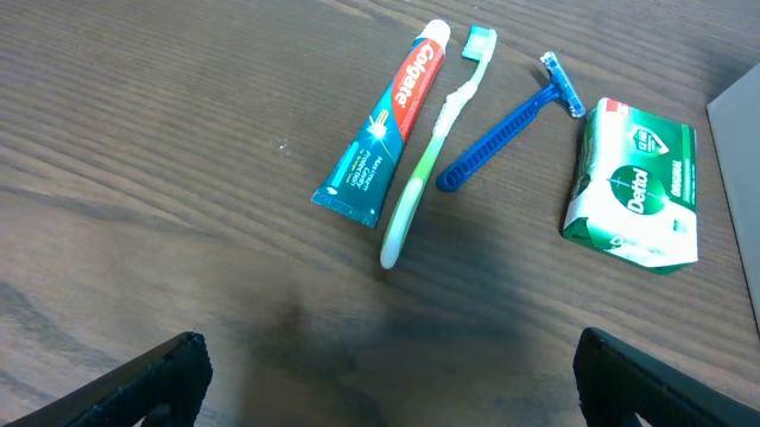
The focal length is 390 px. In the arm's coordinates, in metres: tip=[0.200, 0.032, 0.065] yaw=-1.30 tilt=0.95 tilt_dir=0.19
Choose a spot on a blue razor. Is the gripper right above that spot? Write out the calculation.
Blue razor: at (561, 89)
Going straight down, the gripper lands at: (360, 378)
Offset right in the picture ≈ 0.117 m
Offset up in the picture ≈ 0.165 m
Picture right, in the arm's axes = (cos(yaw), sin(yaw)) = (cos(-1.30), sin(-1.30)) = (0.267, -0.964)
Picture up, in the arm's axes = (-sin(yaw), cos(yaw)) = (0.964, 0.267)
Move = offset right × picture right + offset up × picture up = 0.117 × (0.267, -0.964) + 0.165 × (0.964, 0.267) = (0.190, -0.069) m
New position = tip + move = (0.200, 0.032) + (0.190, -0.069) = (0.390, -0.037) m
Length of the move = √(0.190² + (-0.069)²) = 0.202 m
Lined up (within 0.02 m)? 0.202 ≥ 0.02, so no
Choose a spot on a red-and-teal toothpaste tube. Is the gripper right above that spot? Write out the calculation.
Red-and-teal toothpaste tube: at (352, 191)
Going straight down, the gripper lands at: (360, 378)
Offset right in the picture ≈ -0.007 m
Offset up in the picture ≈ 0.086 m
Picture right, in the arm's axes = (cos(yaw), sin(yaw)) = (cos(-1.30), sin(-1.30)) = (0.267, -0.964)
Picture up, in the arm's axes = (-sin(yaw), cos(yaw)) = (0.964, 0.267)
Move = offset right × picture right + offset up × picture up = -0.007 × (0.267, -0.964) + 0.086 × (0.964, 0.267) = (0.081, 0.030) m
New position = tip + move = (0.200, 0.032) + (0.081, 0.030) = (0.281, 0.062) m
Length of the move = √(0.081² + 0.030²) = 0.086 m
Lined up (within 0.02 m)? 0.086 ≥ 0.02, so no
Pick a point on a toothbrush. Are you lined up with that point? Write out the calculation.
Toothbrush: at (481, 42)
Going straight down, the gripper lands at: (360, 378)
Offset right in the picture ≈ 0.073 m
Offset up in the picture ≈ 0.208 m
Picture right, in the arm's axes = (cos(yaw), sin(yaw)) = (cos(-1.30), sin(-1.30)) = (0.267, -0.964)
Picture up, in the arm's axes = (-sin(yaw), cos(yaw)) = (0.964, 0.267)
Move = offset right × picture right + offset up × picture up = 0.073 × (0.267, -0.964) + 0.208 × (0.964, 0.267) = (0.220, -0.015) m
New position = tip + move = (0.200, 0.032) + (0.220, -0.015) = (0.420, 0.017) m
Length of the move = √(0.220² + (-0.015)²) = 0.221 m
Lined up (within 0.02 m)? 0.221 ≥ 0.02, so no
